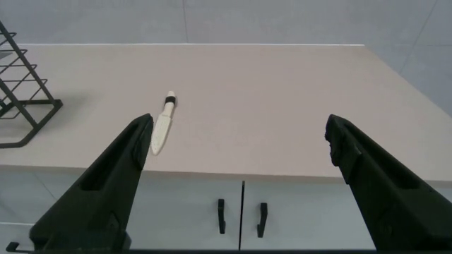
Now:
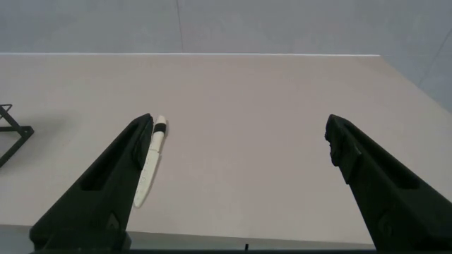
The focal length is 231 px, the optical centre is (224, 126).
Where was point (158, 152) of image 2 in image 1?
[170, 117]
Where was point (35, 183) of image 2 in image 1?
[70, 139]
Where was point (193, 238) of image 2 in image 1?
[201, 176]
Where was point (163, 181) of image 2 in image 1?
[175, 136]
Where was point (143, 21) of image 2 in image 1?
[152, 17]
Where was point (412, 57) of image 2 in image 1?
[394, 48]
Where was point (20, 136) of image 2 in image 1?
[53, 107]
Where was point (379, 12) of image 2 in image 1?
[362, 6]
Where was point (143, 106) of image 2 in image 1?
[155, 85]
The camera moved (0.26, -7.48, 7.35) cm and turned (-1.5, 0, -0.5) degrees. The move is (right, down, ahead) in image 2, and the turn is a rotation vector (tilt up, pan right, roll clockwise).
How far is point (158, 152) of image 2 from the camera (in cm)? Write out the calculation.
In image 1: (170, 117)
Lens distortion: small
With the camera's turn undone = (170, 117) rotated by (1.5, 0, 0.5) degrees = (170, 110)
Shift in y = 110 − 152 = -42 px
Pixels from centre = 110 − 126 = -16 px
Depth = (focal length × move down − pixels from centre × move ahead) / shift = (231 × (-7.48) − (-16) × 7.35) / (-42) = (-1727.88 − (-117.6)) / (-42) = -1610.28 / (-42) = 38.3 cm
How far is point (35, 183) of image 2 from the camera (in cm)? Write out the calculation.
In image 1: (70, 139)
Lens distortion: small
With the camera's turn undone = (70, 139) rotated by (1.5, 0, 0.5) degrees = (70, 132)
Shift in y = 132 − 183 = -51 px
Pixels from centre = 132 − 126 = 6 px
Depth = (focal length × move down − pixels from centre × move ahead) / shift = (231 × (-7.48) − 6 × 7.35) / (-51) = (-1727.88 − 44.1) / (-51) = -1771.98 / (-51) = 34.7 cm
